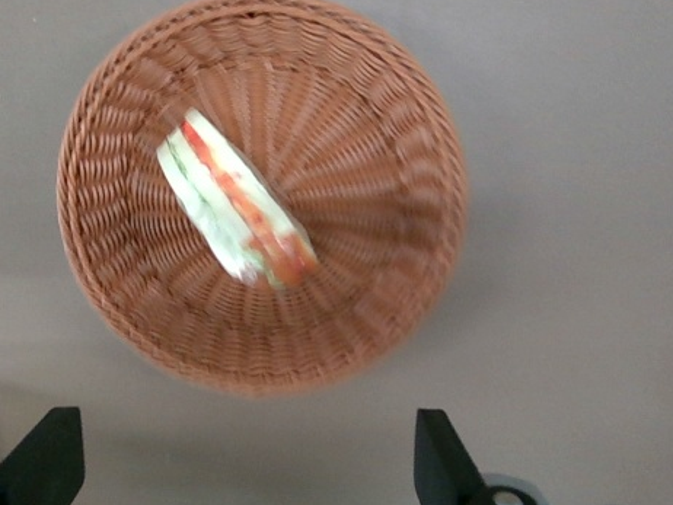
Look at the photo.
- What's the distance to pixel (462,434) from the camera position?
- 0.51 m
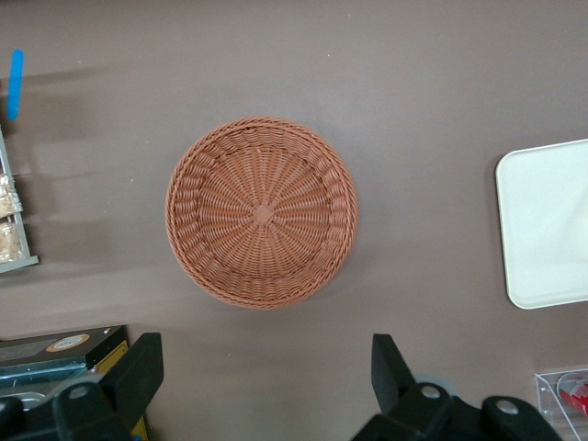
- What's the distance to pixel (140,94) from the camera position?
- 0.58 m
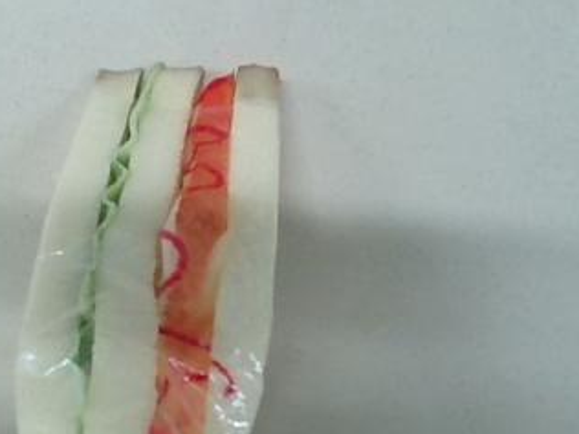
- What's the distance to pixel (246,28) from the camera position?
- 0.19 m
